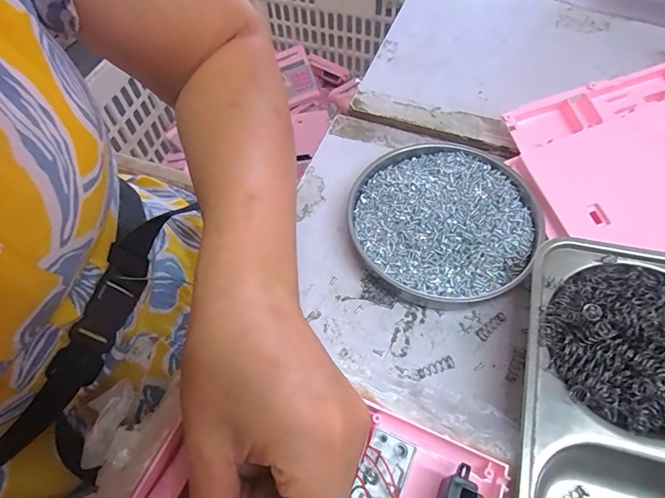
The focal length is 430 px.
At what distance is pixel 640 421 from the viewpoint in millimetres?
223

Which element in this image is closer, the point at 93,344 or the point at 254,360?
the point at 254,360

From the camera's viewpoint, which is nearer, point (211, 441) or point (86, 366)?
point (211, 441)

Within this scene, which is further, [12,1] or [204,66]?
[204,66]

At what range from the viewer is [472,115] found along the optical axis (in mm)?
387

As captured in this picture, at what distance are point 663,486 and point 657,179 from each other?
0.216 metres

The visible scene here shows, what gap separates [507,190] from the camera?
1.076 ft

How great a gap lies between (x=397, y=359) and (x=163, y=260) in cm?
21.3

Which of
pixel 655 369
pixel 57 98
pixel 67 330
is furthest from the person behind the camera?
pixel 67 330

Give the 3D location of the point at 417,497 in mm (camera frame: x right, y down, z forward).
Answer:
(43, 125, 219)

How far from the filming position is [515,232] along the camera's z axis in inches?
12.22

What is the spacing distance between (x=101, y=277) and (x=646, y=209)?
402 millimetres

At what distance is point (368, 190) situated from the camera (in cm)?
33.6

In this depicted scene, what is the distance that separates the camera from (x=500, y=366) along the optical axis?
280 mm

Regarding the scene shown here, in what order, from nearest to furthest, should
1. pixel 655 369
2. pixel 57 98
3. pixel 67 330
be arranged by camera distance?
1. pixel 57 98
2. pixel 655 369
3. pixel 67 330

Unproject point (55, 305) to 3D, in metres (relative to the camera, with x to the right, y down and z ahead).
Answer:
(-0.145, 0.030, 0.227)

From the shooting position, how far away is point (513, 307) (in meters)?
0.299

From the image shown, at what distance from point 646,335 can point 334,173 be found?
23.8cm

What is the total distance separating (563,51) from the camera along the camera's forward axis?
446 millimetres

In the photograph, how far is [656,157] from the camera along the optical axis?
1.063 ft

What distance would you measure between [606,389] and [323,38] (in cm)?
130.6

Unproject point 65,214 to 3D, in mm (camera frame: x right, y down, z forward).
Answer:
(-127, -16, 207)

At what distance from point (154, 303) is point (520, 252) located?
0.279 m
